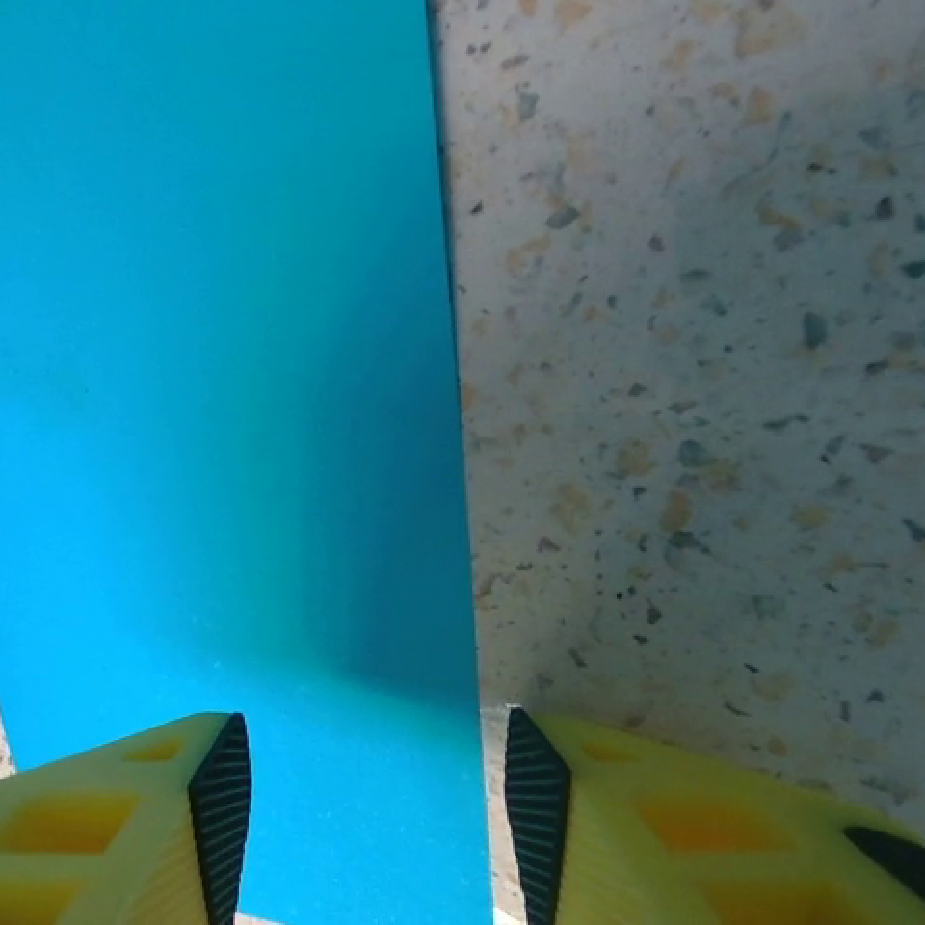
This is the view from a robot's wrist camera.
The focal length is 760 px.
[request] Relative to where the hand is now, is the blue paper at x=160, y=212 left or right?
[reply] The answer is left.
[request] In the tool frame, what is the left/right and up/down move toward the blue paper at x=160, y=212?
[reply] It's 2.9 centimeters left and 5.9 centimeters up in the gripper's frame.
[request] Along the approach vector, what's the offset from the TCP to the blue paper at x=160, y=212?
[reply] Close to 3.7 centimeters.
